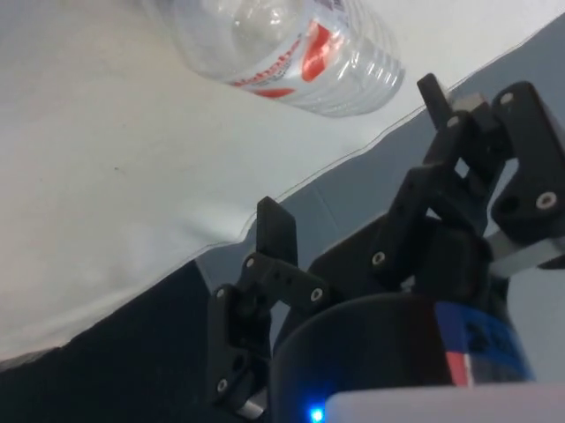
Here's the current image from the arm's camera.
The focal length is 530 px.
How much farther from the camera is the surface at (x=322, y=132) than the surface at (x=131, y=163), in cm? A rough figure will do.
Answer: 15 cm
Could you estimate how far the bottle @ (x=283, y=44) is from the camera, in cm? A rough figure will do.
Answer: 22 cm
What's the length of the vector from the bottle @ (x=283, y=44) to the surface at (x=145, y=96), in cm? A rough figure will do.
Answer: 13 cm
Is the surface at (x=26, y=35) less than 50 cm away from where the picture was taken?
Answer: yes
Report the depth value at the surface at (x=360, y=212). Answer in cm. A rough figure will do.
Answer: 116 cm
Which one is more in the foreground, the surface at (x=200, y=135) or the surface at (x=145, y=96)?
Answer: the surface at (x=145, y=96)
